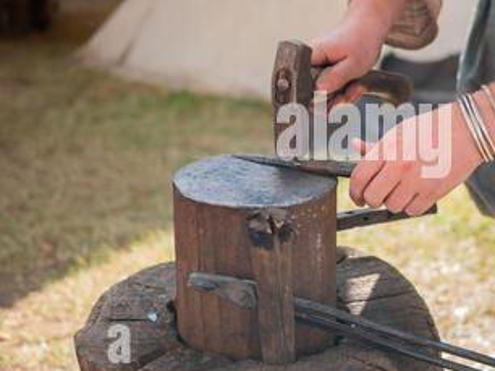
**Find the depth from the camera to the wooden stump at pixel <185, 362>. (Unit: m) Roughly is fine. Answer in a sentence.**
The camera is 1.7 m from the wooden stump at pixel <185, 362>.

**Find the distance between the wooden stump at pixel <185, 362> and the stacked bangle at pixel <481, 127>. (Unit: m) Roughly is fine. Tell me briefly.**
Looks like 0.4 m.

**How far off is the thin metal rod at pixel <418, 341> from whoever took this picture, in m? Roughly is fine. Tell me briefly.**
1.7 m, roughly.

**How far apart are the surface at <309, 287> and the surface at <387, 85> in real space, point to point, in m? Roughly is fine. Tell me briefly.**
Roughly 0.3 m in a straight line.

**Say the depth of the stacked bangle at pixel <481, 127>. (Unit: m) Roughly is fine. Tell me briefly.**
Maybe 1.7 m.

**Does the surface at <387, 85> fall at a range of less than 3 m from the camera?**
Yes

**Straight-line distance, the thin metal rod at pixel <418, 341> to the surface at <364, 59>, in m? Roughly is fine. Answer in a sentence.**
My estimate is 0.3 m.

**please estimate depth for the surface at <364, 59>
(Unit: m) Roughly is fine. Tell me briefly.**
Maybe 1.9 m.

